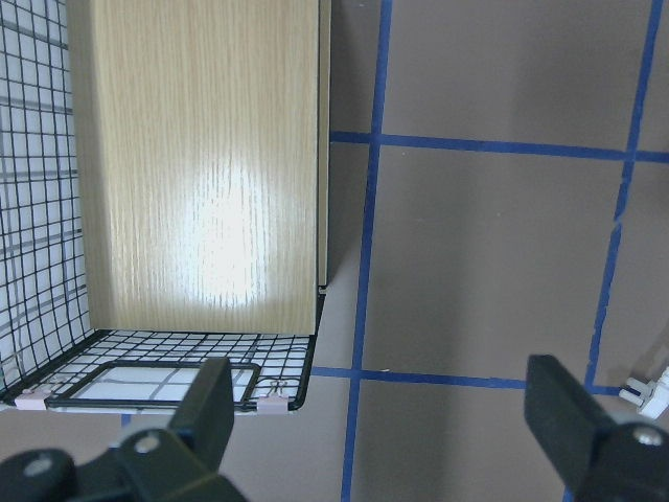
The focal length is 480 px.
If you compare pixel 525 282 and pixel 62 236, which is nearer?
pixel 62 236

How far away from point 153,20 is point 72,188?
0.537ft

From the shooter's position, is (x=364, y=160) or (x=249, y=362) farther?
(x=364, y=160)

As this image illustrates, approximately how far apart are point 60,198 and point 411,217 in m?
0.318

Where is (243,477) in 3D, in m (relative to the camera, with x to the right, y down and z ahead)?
(-0.099, 0.235, 0.507)

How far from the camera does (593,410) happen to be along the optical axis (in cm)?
10.9

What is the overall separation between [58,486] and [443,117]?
437mm

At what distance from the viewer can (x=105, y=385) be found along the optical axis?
14.50 inches

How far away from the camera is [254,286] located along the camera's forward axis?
43.3cm

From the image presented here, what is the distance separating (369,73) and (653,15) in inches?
10.57

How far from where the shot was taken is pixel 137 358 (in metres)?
0.409

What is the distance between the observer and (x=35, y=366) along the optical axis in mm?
398

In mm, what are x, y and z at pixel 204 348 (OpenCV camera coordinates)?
(-116, 83, 423)

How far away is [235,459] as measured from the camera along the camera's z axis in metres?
0.501

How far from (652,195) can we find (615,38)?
0.499 feet

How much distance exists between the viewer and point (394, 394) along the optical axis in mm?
495

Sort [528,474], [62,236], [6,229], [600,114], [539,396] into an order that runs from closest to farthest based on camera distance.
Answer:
[539,396] → [6,229] → [62,236] → [600,114] → [528,474]

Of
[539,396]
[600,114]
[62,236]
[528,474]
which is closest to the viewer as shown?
[539,396]

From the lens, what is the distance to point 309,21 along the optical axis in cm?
40.7

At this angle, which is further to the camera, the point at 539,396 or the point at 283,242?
the point at 283,242

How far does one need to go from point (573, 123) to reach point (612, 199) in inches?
3.23

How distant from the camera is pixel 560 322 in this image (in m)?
0.482

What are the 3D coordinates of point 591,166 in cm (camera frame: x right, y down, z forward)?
(24.3, -8.3, 46.4)
